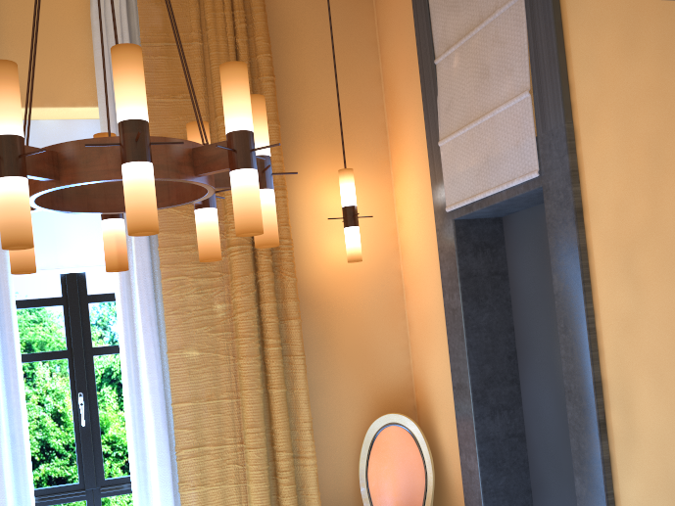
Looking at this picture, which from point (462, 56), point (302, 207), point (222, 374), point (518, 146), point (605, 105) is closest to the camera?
point (605, 105)

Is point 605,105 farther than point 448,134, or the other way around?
point 448,134

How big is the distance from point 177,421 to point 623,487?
2344mm

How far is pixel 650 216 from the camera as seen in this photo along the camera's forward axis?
3135 mm

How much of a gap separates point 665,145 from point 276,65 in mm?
2709

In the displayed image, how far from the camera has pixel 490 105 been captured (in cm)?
407

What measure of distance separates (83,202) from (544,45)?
196 cm

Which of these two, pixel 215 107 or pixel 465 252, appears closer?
pixel 465 252

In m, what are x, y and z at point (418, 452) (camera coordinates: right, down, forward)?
(0.46, 1.13, 4.86)

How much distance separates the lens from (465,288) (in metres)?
4.49

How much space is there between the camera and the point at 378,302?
17.1 feet

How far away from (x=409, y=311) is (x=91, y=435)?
1.97 metres

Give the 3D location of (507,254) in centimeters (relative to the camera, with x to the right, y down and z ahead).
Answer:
(90, 1, 458)

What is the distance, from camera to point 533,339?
14.4 feet

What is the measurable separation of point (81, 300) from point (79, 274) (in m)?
0.15

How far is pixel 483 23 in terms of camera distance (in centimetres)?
412

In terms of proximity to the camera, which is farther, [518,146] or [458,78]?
[458,78]

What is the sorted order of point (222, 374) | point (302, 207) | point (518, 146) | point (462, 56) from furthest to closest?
point (302, 207)
point (222, 374)
point (462, 56)
point (518, 146)

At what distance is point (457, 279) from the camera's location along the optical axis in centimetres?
451

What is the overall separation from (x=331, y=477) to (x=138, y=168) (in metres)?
3.01

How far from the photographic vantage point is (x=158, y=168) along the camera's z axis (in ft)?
8.79

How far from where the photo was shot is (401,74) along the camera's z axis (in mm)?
5131

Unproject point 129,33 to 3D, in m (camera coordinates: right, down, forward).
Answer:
(-1.14, -1.20, 4.87)
